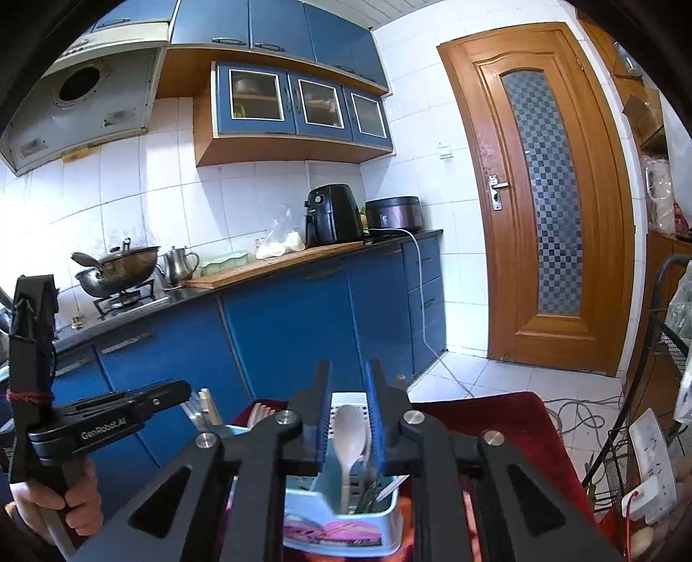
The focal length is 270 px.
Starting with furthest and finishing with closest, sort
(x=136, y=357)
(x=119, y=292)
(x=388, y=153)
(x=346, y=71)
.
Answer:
(x=388, y=153)
(x=346, y=71)
(x=119, y=292)
(x=136, y=357)

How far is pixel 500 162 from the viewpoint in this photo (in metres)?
1.026

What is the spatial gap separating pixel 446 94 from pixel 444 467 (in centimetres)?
168.4

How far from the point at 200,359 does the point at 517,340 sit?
147.6cm

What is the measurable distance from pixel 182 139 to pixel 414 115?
4.250 feet

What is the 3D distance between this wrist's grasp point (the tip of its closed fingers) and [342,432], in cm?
10.0

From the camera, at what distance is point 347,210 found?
46.49 inches

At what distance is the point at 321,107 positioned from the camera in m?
1.057

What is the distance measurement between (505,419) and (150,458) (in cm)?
86.5

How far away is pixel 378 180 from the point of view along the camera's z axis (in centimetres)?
163.4

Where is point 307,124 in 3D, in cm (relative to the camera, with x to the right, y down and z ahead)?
(-18.0, -80.2, 101.1)

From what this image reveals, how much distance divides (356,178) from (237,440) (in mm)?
1826

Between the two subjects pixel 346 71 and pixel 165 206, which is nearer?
pixel 165 206

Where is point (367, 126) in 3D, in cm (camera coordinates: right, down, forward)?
(12.1, -99.9, 128.5)

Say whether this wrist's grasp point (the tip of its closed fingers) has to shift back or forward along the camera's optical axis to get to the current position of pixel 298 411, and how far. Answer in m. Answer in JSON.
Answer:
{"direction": "back", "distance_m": 0.044}

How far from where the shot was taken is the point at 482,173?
43.96 inches

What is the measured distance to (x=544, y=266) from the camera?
3.453 ft

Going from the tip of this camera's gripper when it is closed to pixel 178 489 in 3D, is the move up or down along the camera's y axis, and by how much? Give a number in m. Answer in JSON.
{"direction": "down", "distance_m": 0.018}

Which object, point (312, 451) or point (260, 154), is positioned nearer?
point (312, 451)

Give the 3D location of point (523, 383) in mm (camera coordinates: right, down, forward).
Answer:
(933, 439, 1120)

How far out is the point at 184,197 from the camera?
3.153 ft

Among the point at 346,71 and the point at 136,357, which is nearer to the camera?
the point at 136,357

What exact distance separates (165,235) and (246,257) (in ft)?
1.290

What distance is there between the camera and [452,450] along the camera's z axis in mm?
62

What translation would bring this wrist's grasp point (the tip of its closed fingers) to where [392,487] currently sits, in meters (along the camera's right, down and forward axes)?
(0.037, 0.117, 0.047)

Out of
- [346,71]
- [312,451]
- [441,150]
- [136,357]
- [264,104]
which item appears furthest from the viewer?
[441,150]

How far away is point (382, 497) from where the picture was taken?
0.585ft
